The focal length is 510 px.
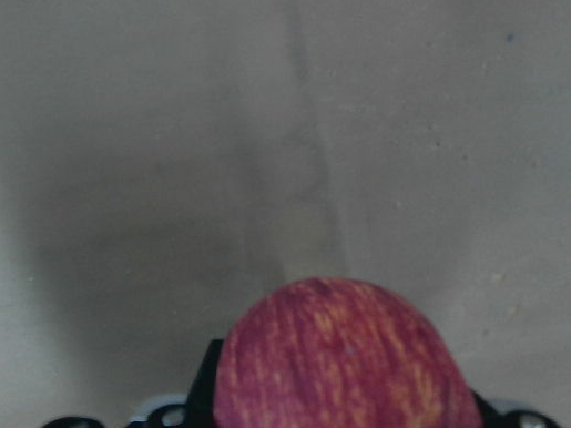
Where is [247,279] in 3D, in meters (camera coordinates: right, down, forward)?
(-0.012, 0.022, 0.168)

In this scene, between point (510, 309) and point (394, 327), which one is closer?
point (394, 327)

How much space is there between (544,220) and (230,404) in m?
0.114

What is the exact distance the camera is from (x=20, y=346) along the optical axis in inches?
6.83

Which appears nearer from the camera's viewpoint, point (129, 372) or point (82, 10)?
point (82, 10)

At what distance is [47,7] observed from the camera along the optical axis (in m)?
0.143

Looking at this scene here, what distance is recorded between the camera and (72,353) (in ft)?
0.573

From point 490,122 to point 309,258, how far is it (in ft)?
0.226

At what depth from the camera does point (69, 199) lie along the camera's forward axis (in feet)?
0.522

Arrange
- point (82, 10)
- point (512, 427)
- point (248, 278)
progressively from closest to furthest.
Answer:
1. point (512, 427)
2. point (82, 10)
3. point (248, 278)

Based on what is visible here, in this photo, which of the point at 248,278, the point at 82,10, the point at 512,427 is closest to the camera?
the point at 512,427

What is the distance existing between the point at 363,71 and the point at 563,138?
6.4 centimetres

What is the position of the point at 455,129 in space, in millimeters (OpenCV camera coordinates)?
(51, -25, 156)

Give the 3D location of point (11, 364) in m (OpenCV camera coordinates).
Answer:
(-0.095, 0.052, 0.176)

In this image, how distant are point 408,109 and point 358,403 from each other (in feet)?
0.289

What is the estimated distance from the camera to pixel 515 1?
0.479 feet

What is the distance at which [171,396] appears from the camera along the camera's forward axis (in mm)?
175

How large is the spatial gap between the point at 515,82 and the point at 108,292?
0.466 ft

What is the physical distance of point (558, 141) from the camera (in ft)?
0.516

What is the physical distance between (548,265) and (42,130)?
0.164 m

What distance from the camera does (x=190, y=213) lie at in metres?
0.161

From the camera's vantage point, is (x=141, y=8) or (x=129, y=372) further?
(x=129, y=372)

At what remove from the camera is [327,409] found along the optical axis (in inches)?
4.05
